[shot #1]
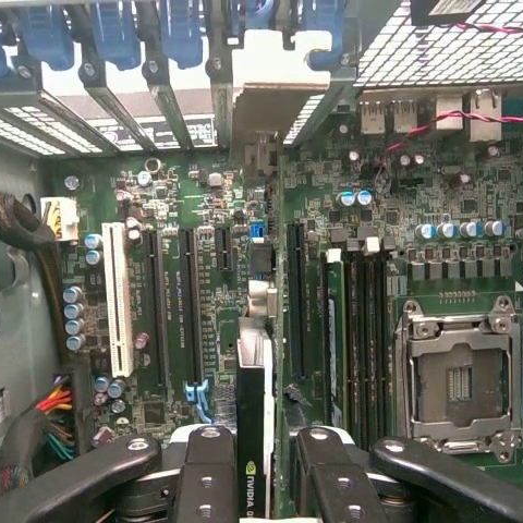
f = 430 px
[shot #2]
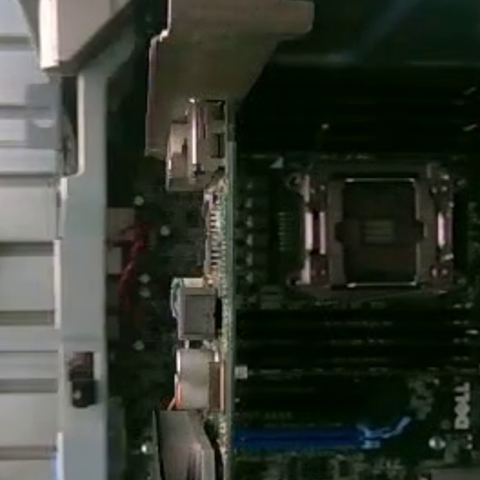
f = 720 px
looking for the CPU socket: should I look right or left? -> Right
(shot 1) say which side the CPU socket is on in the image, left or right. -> Right
